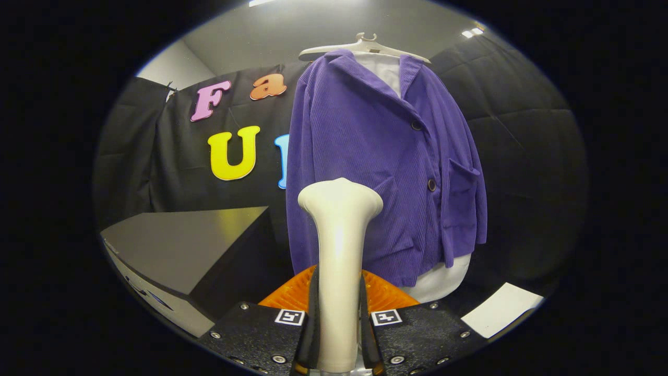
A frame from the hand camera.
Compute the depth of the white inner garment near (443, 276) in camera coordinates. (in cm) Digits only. 29.3
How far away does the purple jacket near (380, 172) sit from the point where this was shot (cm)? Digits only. 27.5
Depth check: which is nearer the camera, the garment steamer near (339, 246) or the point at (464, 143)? garment steamer near (339, 246)
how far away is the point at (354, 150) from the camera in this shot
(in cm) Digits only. 26.8
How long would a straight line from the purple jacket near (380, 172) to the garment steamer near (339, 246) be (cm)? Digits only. 18.7
